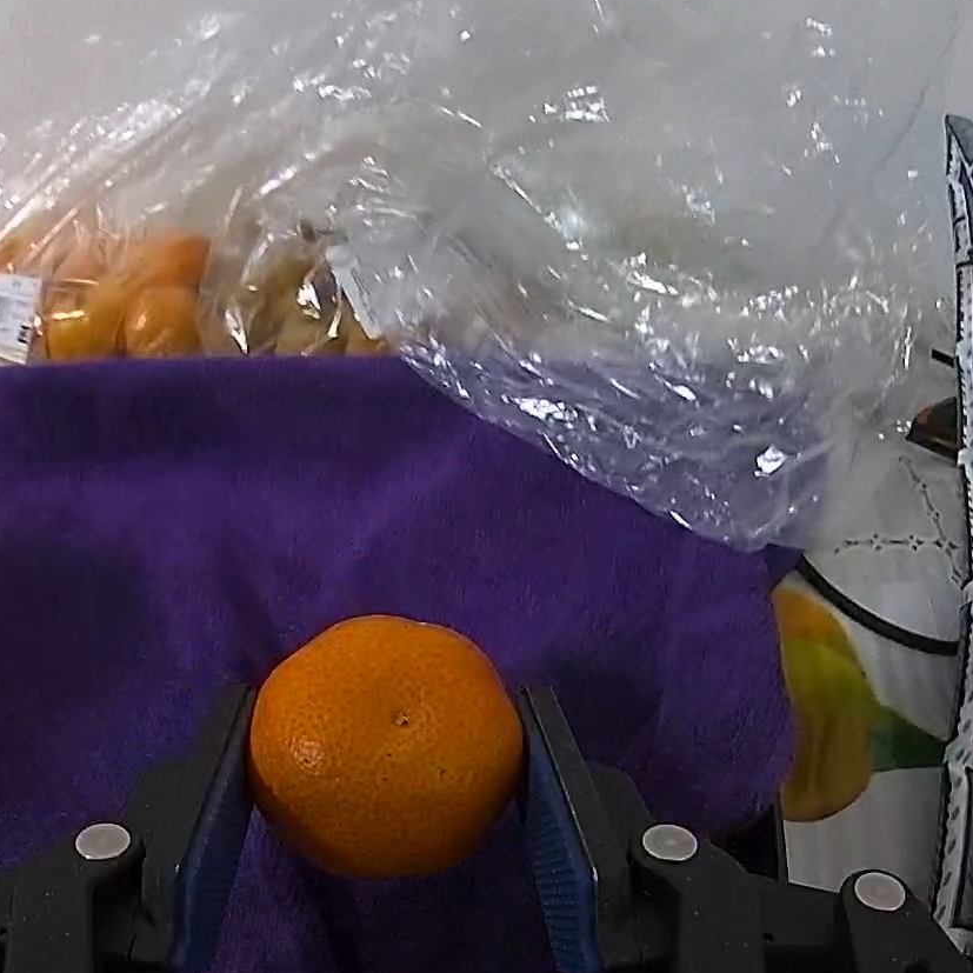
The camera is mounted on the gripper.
Guess how far the purple towel near column 28, row 571 is from the lens. I need it in mm. No need to be exact.
Answer: approximately 198mm
Does the large orange near column 387, row 730 fit in 90mm of space side to side?
Answer: yes
What is the distance between the camera and the large orange near column 387, row 730, in mm? No need to be exact.
Answer: approximately 99mm
